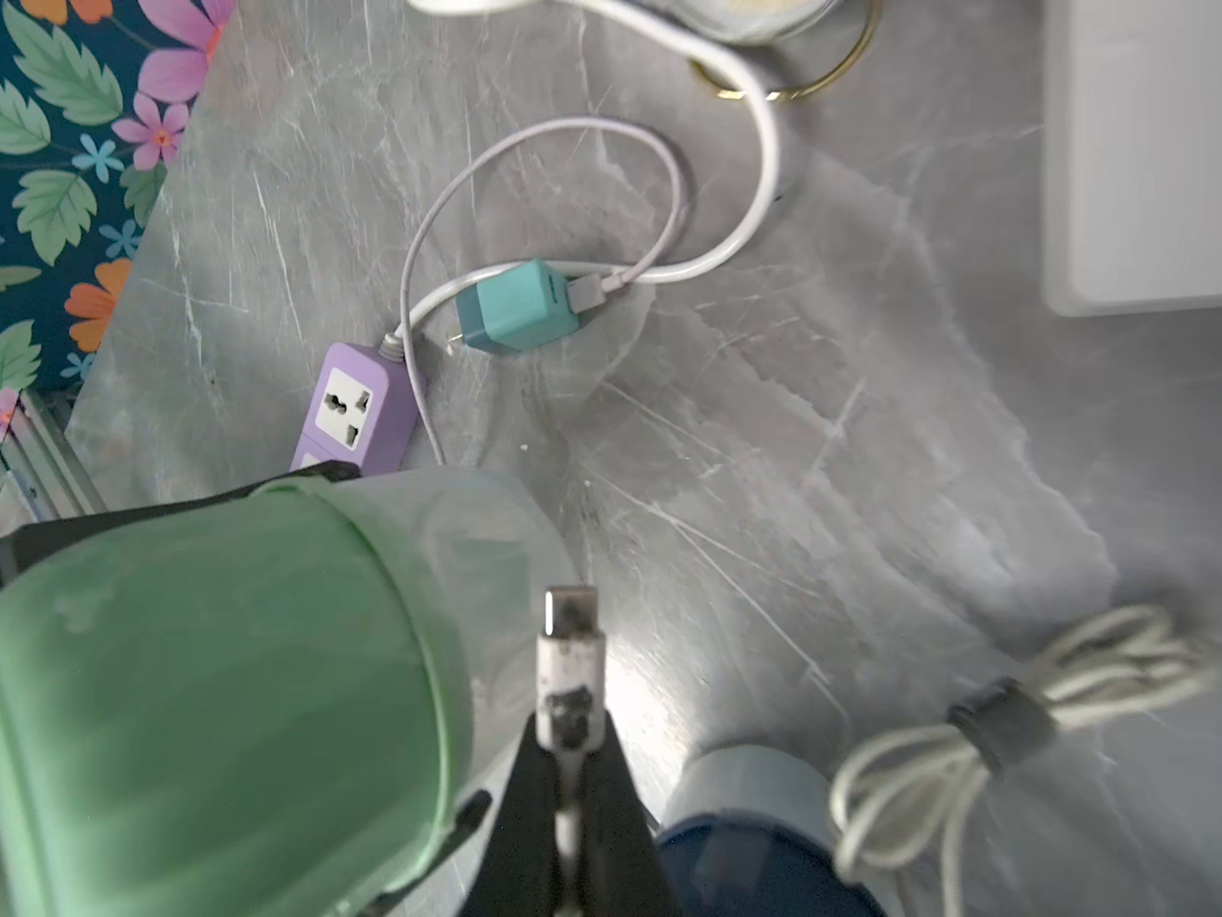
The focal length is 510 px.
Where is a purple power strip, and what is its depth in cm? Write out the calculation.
Pixel: (360, 412)
Endpoints: (310, 402), (412, 432)
Size in pixels = √((412 − 310)² + (432 − 402)²) = 106 px
True size ≈ 6.0 cm
Depth = focal length × true size ÷ size in pixels = 510 × 6.0 ÷ 106 = 28.9 cm
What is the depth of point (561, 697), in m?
0.074
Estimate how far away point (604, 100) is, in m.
0.254
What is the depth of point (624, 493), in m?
0.250
